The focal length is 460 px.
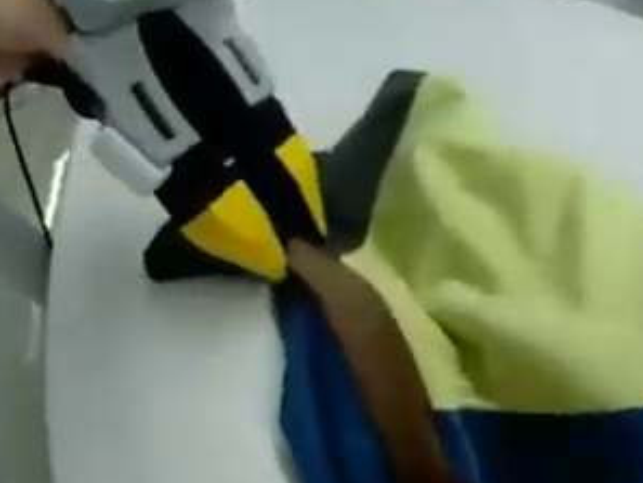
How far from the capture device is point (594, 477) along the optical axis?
0.265 ft

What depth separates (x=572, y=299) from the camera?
11.5 centimetres

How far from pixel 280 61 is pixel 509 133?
0.302 meters

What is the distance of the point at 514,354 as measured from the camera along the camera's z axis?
0.111 m

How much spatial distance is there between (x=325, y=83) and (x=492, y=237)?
0.326 m

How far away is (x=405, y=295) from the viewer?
15.2cm

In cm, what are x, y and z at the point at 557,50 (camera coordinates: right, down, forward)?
(29.2, -27.1, 52.4)

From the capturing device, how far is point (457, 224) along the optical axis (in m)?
0.152

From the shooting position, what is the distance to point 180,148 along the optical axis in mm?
166

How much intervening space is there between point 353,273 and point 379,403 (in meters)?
0.055

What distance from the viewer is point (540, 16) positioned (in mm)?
738

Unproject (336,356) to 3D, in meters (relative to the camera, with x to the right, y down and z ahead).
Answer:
(0.004, 0.037, 0.149)

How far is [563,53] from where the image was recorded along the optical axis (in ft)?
1.681

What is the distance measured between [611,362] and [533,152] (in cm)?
9.3

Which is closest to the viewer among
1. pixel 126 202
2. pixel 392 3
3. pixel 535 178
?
pixel 535 178

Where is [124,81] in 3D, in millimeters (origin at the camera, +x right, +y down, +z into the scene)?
(-76, -60, 153)

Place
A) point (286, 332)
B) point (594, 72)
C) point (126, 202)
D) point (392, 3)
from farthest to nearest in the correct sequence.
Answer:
point (392, 3)
point (594, 72)
point (126, 202)
point (286, 332)

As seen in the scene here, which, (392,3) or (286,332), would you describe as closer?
(286,332)

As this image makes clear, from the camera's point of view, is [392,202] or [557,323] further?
[392,202]

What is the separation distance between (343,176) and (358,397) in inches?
5.02

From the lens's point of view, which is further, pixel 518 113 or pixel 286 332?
pixel 518 113

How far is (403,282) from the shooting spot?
0.524 feet

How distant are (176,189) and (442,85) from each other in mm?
131
